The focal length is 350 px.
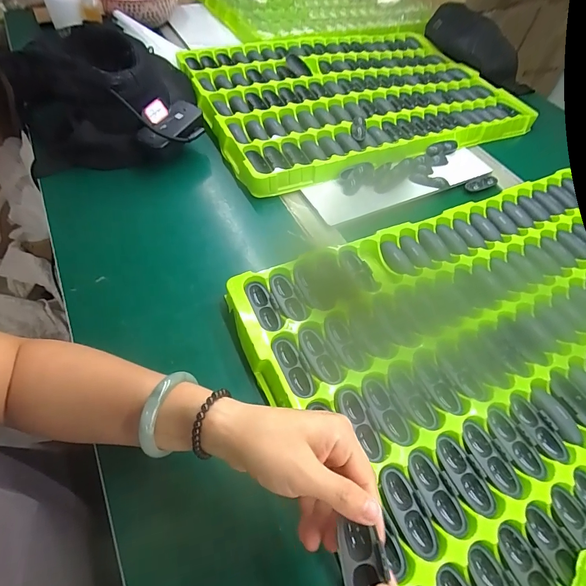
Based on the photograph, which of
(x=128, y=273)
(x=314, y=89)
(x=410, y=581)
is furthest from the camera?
(x=314, y=89)

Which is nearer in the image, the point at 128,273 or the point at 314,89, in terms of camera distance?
the point at 128,273

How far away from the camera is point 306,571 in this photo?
11.06 inches

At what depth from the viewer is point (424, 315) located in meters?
0.397

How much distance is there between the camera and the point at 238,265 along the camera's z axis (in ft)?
1.455

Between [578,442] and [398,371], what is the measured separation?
17.7 centimetres

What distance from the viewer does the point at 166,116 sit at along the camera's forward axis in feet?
1.687

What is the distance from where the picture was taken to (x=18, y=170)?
88.6 centimetres

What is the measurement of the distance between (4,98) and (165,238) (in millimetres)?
1004

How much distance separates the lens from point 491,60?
0.724m

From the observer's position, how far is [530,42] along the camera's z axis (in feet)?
3.671

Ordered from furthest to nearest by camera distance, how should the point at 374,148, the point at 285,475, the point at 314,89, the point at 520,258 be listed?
the point at 314,89
the point at 374,148
the point at 520,258
the point at 285,475

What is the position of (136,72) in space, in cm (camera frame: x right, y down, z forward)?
(-21.3, -30.1, 48.3)

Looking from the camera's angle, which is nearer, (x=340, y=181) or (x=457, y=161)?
(x=340, y=181)

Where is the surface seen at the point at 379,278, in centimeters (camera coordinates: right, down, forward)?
(10.3, -1.8, 42.5)

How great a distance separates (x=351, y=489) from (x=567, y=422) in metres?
0.261

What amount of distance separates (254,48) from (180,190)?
384mm

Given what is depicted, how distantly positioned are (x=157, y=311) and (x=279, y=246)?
17.1cm

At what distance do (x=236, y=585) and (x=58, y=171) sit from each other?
0.554 metres

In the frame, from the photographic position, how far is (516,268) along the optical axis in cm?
46.7

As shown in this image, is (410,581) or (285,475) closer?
(285,475)

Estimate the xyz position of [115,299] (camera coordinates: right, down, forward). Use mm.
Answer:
(-203, 7, 405)

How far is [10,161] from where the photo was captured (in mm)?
900
